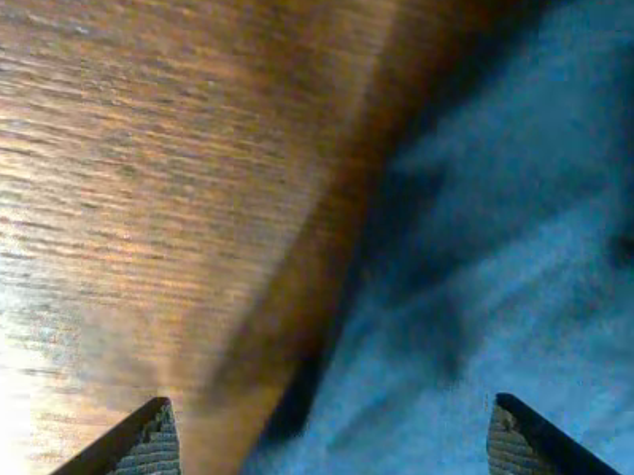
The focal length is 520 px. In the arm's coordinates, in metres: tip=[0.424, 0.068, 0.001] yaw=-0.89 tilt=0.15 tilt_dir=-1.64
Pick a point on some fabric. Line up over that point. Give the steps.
Fabric: pixel (598, 270)
Where the gripper would land: (328, 393)
Offset right in the picture ~ 0.051 m
Offset up in the picture ~ 0.025 m
Picture right, in the arm's axes = (cos(yaw), sin(yaw)) = (cos(-0.89), sin(-0.89)) = (0.629, -0.777)
Picture up, in the arm's axes = (-sin(yaw), cos(yaw)) = (0.777, 0.629)
Move = offset right * picture right + offset up * picture up = 0.051 * (0.629, -0.777) + 0.025 * (0.777, 0.629) = (0.052, -0.024) m
Target = tip + move = (0.424, 0.068) + (0.052, -0.024) = (0.476, 0.044) m
Distance to move = sqrt(0.052**2 + (-0.024)**2) = 0.057 m
Lined up to begin with (within 0.02 m)? 0.057 >= 0.02, so no
